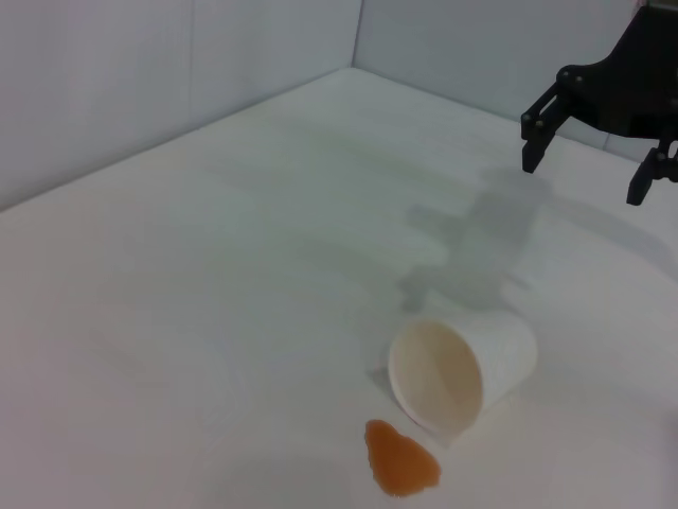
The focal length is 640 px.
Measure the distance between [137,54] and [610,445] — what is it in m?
0.50

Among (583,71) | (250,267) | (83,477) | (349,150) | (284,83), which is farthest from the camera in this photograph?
(284,83)

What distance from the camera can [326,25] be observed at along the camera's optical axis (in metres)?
0.88

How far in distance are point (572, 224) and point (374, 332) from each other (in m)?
0.32

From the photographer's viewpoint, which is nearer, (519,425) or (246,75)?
(519,425)

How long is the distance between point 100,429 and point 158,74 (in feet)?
1.25

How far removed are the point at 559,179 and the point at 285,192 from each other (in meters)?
0.35

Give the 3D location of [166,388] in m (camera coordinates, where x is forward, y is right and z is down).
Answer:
(0.393, -0.100, 0.080)

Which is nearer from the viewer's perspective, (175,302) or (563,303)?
(175,302)

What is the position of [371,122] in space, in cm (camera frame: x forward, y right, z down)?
(82.2, 5.0, -17.2)

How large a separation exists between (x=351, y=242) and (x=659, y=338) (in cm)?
26.9

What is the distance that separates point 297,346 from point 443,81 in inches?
24.00

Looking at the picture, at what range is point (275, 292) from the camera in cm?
49.3

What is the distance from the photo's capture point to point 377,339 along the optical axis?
469 millimetres

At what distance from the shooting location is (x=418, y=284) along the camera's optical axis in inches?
21.16

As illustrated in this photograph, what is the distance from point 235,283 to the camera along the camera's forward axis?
492 millimetres

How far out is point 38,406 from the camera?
1.197 feet

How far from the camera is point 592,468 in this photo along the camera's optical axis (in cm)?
40.7

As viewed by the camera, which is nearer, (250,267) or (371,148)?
(250,267)

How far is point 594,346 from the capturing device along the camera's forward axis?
0.51 m

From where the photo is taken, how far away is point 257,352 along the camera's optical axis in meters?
0.43

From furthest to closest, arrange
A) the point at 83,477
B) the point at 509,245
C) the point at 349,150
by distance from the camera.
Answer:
the point at 349,150
the point at 509,245
the point at 83,477

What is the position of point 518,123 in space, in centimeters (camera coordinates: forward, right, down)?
(91.2, 26.2, -18.8)
